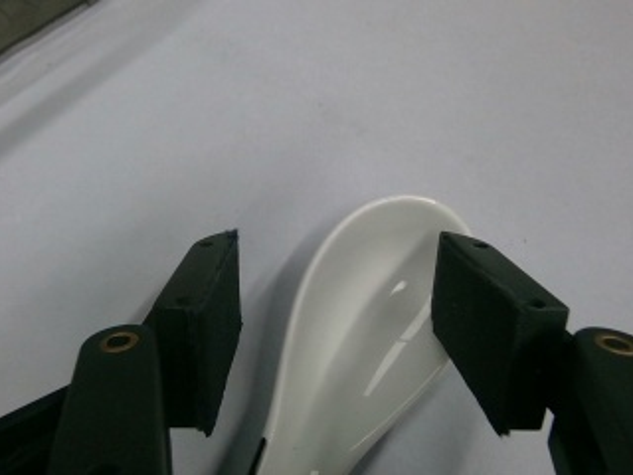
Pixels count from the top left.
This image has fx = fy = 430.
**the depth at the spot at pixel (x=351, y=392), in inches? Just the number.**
3.1

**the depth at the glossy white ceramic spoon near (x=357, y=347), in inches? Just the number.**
3.2

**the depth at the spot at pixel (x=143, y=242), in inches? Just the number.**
4.6

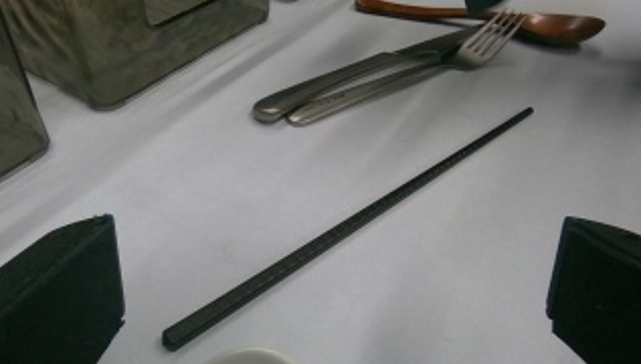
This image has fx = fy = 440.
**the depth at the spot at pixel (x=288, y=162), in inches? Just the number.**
8.2

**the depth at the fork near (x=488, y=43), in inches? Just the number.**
12.6

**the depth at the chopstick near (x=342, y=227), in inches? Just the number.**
7.2

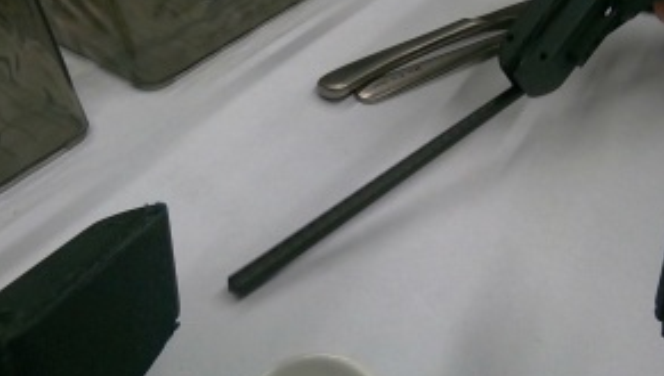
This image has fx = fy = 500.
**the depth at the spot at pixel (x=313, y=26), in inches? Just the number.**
10.7

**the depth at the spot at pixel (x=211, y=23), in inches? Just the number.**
9.3

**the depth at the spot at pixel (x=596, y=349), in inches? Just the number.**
5.8

